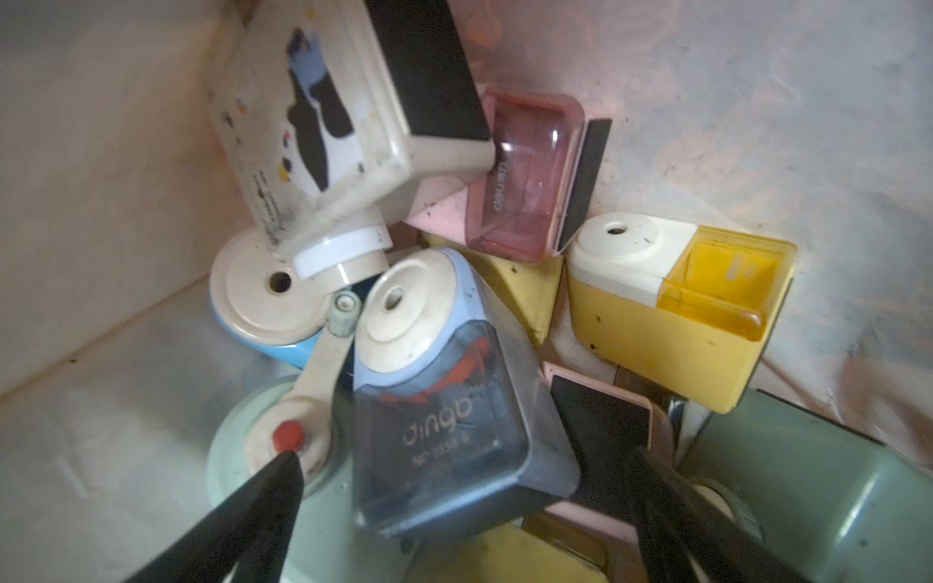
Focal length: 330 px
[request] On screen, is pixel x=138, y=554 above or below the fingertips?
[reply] below
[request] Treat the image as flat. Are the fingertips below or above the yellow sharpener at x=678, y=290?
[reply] below
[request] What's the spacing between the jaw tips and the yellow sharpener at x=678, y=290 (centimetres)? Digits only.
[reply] 10.1
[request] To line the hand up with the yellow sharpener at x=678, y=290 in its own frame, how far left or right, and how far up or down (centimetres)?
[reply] 8.3 to the right / 3.0 up
